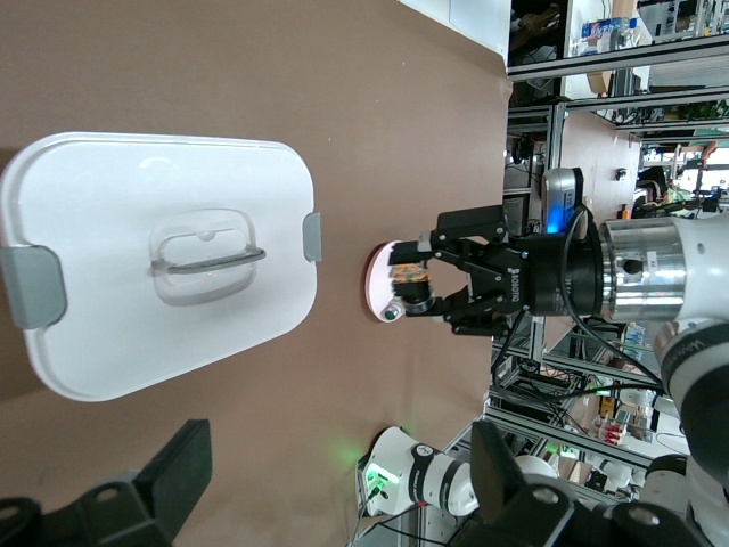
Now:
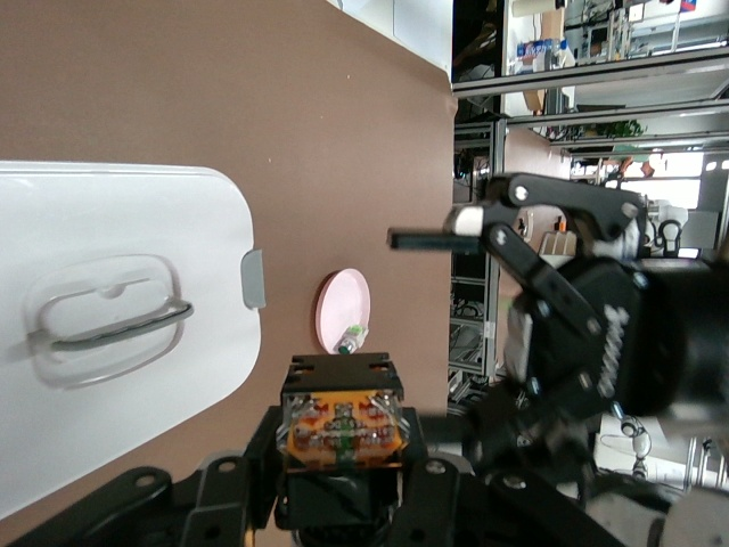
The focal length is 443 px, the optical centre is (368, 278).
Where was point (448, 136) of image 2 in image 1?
[501, 119]
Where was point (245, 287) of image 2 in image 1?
[305, 242]
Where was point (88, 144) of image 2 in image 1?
[186, 123]
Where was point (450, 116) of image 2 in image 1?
[504, 100]
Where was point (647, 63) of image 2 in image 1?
[717, 40]
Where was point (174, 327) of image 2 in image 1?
[251, 268]
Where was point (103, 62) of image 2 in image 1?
[199, 56]
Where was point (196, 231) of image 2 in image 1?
[269, 194]
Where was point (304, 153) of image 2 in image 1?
[360, 133]
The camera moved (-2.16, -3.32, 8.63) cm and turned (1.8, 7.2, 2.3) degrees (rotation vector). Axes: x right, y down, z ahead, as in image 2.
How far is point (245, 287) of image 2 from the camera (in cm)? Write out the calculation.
In image 1: (305, 242)
Lens distortion: small
With the camera's turn undone = (305, 242) rotated by (-1.8, -7.2, -2.3) degrees = (246, 259)
Parallax in y = 259 - 287 = -28 px
Pixels from centre = 259 - 278 = -19 px
Depth = (focal length × move down - pixels from centre × move ahead) / parallax = (443 × (-3.32) - (-19) × 8.63) / (-28) = (-1470.76 - (-163.97)) / (-28) = -1306.79 / (-28) = 46.7 cm
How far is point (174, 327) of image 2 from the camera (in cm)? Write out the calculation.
In image 1: (251, 268)
Lens distortion: small
With the camera's turn undone = (251, 268) rotated by (-1.8, -7.2, -2.3) degrees = (189, 288)
Parallax in y = 288 - 327 = -39 px
Pixels from centre = 288 - 278 = 10 px
Depth = (focal length × move down - pixels from centre × move ahead) / parallax = (443 × (-3.32) - 10 × 8.63) / (-39) = (-1470.76 - 86.3) / (-39) = -1557.06 / (-39) = 39.9 cm
